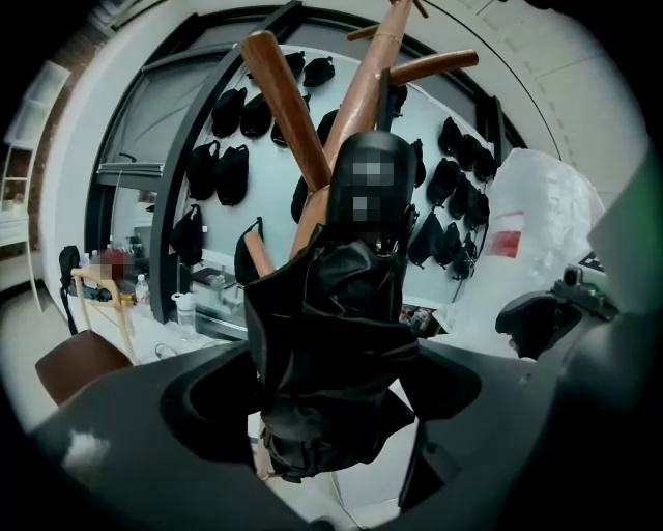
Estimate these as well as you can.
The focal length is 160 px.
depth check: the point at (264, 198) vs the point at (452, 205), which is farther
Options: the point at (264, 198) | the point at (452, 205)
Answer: the point at (452, 205)
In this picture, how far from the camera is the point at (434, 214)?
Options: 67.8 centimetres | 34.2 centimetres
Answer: 67.8 centimetres
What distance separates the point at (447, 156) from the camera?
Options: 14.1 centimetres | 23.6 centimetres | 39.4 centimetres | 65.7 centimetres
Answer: 65.7 centimetres
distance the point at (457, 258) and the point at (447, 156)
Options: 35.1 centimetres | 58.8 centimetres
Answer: 58.8 centimetres
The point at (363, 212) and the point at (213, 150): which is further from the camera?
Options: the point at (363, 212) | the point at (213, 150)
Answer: the point at (213, 150)
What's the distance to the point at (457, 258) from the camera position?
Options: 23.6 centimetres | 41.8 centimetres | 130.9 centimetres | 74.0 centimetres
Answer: 74.0 centimetres
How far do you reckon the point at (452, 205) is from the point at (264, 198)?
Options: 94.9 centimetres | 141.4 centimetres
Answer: 94.9 centimetres
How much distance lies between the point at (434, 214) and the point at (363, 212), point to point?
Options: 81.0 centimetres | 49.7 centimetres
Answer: 81.0 centimetres
